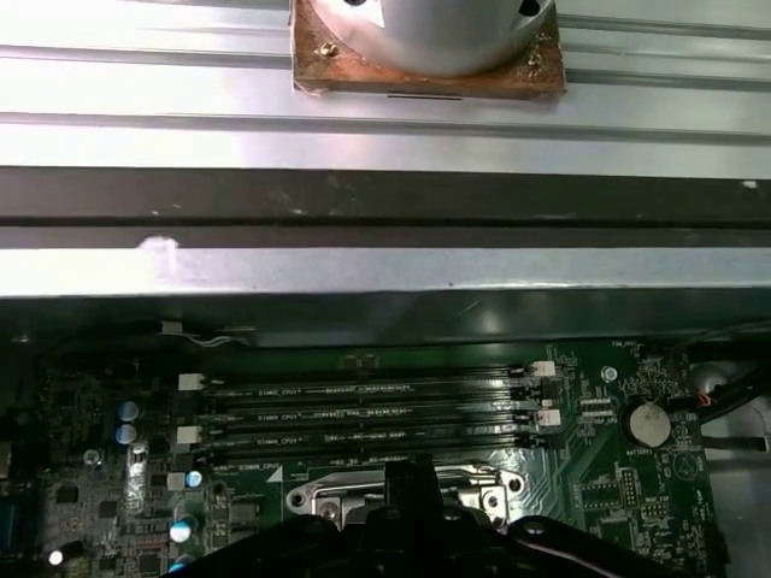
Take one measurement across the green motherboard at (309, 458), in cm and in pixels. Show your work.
Actual size: about 28.7 cm
Edges: (52, 459), (704, 458)
Size in pixels = sqrt((704 - 52)^2 + (459 - 458)^2) = 652 px
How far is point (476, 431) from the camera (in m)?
0.211
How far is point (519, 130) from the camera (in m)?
0.278
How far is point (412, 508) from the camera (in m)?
0.116
